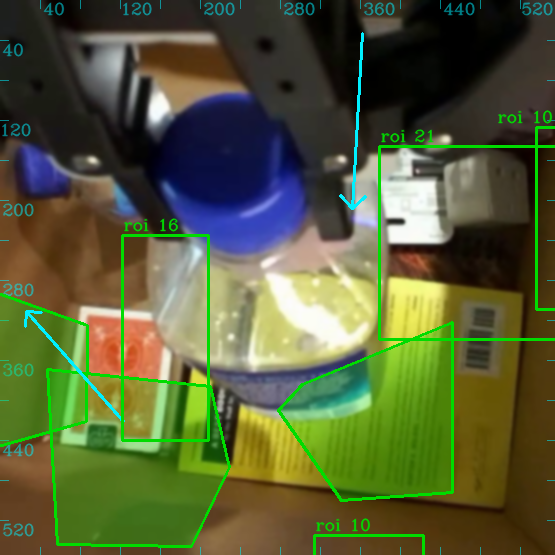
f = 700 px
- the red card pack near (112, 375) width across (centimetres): 6.7
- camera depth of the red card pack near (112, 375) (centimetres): 47.2
